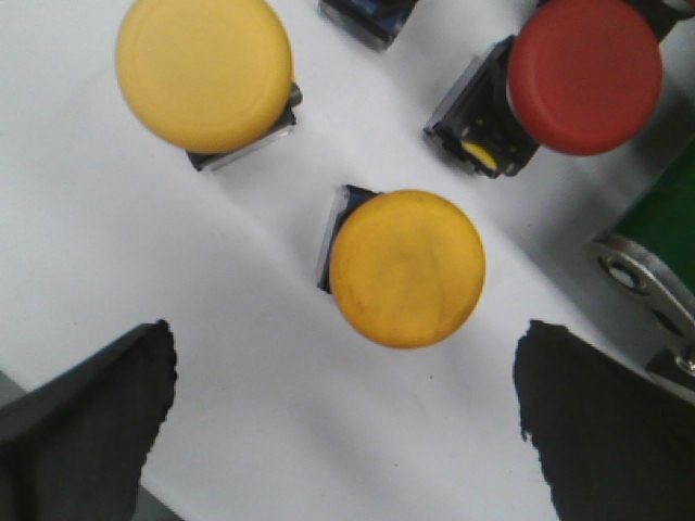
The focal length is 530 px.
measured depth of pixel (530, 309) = 21.0 centimetres
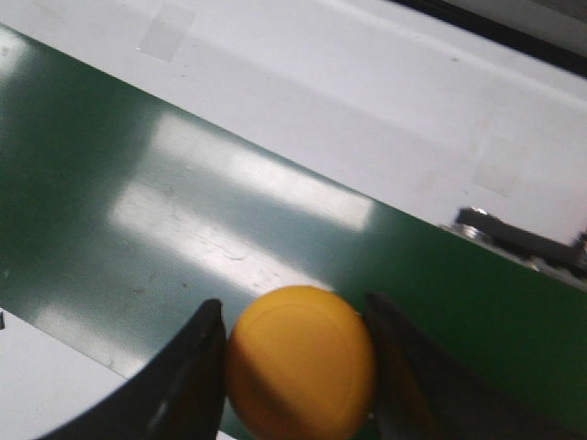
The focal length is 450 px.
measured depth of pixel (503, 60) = 33.8 centimetres
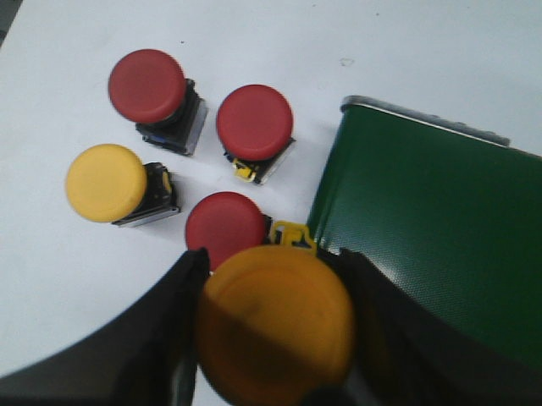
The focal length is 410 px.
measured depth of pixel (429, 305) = 19.4 centimetres
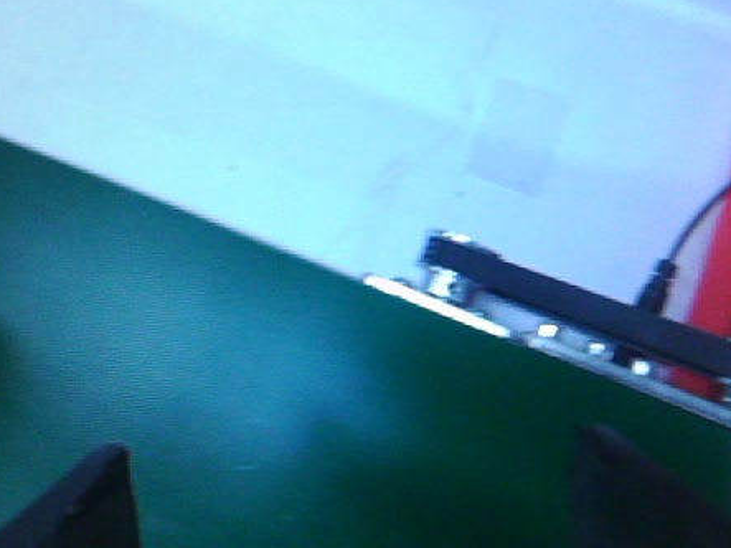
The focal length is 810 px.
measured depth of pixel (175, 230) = 24.4 centimetres
